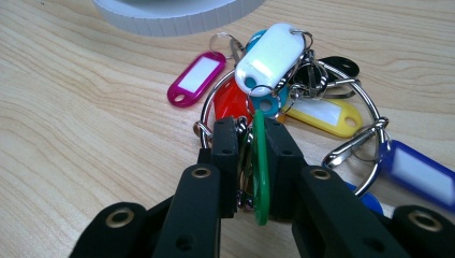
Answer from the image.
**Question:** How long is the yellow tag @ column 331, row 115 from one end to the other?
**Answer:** ~3.6 centimeters

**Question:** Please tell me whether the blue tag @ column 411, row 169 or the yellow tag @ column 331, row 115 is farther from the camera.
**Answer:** the yellow tag

